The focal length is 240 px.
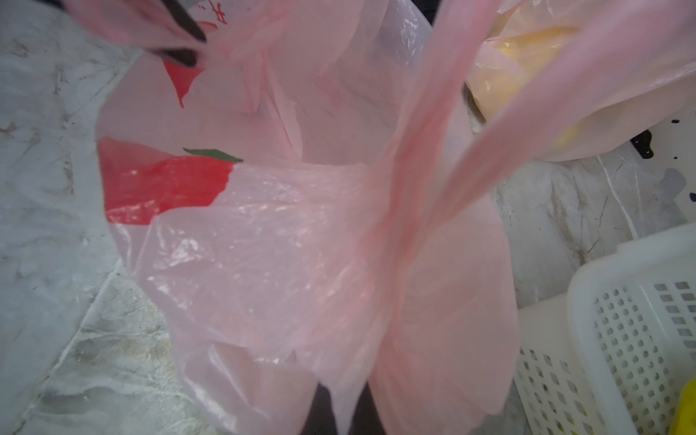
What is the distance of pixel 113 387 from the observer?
165 millimetres

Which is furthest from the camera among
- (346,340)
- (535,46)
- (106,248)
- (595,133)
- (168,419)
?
(595,133)

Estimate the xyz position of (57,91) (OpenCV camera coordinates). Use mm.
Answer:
(-253, -103, 216)

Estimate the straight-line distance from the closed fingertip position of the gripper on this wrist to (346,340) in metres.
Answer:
0.019

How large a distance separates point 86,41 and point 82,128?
0.302 ft

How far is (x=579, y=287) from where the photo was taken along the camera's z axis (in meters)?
0.135

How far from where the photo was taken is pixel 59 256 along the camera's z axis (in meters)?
0.181

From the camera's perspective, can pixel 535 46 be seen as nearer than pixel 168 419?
No

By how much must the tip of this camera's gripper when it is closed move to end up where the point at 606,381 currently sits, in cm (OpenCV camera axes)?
(12.9, 2.5, 2.4)

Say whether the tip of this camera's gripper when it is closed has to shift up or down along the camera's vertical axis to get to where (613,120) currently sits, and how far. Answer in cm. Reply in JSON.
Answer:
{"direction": "up", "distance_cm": 13.6}

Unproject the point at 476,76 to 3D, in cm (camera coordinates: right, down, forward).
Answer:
(13.7, -13.3, 24.9)

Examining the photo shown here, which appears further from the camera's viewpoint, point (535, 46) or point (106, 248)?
point (535, 46)

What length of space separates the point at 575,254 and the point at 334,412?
33.4 cm

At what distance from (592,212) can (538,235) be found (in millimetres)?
92

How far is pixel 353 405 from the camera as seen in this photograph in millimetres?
65

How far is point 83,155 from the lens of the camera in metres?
0.204

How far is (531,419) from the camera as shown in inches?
7.73

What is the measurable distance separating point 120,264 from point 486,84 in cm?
35.6

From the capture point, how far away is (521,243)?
0.260 m

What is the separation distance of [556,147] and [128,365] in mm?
441

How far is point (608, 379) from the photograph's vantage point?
0.392 ft

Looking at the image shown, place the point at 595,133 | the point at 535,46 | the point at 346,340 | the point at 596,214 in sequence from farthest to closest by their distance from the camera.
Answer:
the point at 596,214
the point at 595,133
the point at 535,46
the point at 346,340

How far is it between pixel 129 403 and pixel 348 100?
0.286 metres

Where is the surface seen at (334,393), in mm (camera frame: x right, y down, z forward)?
(-2, 46, 68)

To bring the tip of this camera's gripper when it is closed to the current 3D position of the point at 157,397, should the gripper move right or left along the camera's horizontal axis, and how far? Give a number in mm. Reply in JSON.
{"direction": "left", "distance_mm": 129}

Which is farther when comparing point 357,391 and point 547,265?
point 547,265

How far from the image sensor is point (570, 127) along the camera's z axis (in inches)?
9.79
